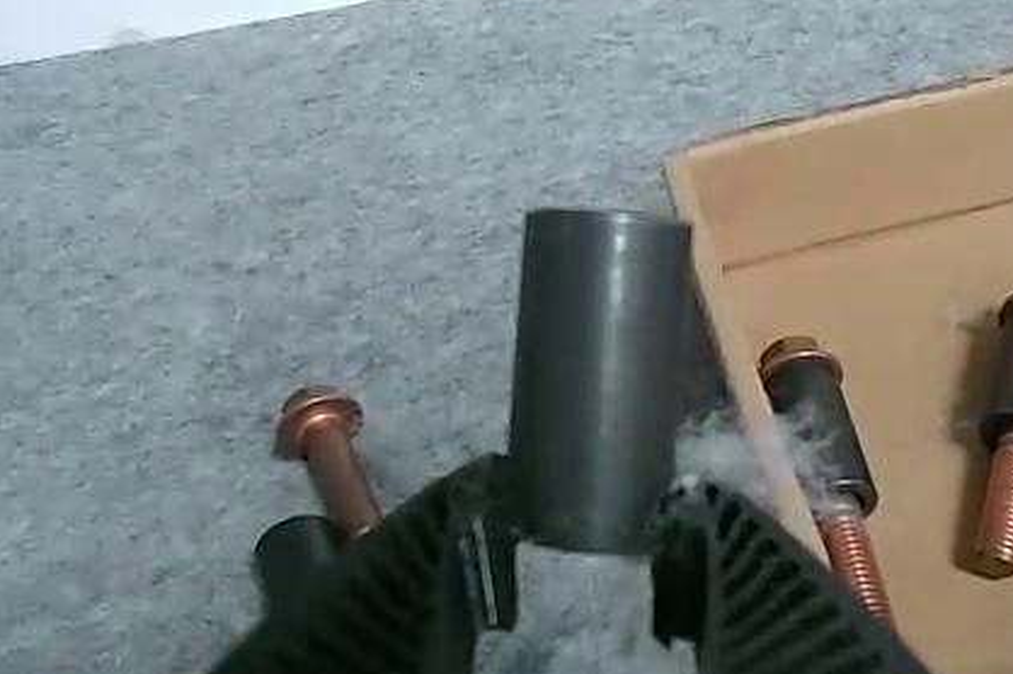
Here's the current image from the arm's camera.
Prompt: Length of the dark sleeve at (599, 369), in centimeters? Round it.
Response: Around 4 cm

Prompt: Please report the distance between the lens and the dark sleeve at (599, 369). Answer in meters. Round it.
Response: Around 0.13 m

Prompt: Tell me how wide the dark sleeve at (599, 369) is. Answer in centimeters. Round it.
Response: Around 2 cm

